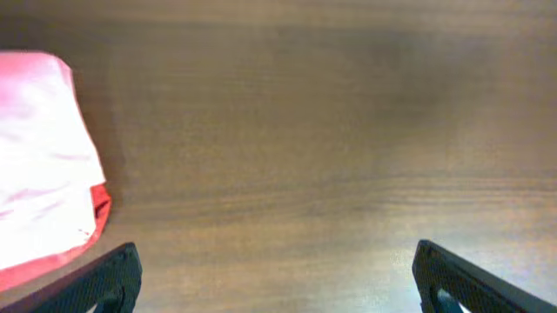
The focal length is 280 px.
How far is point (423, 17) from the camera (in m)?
0.450
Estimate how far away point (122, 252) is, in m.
0.085
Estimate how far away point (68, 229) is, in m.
0.289
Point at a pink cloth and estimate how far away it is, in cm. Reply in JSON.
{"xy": [50, 170], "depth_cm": 28.8}
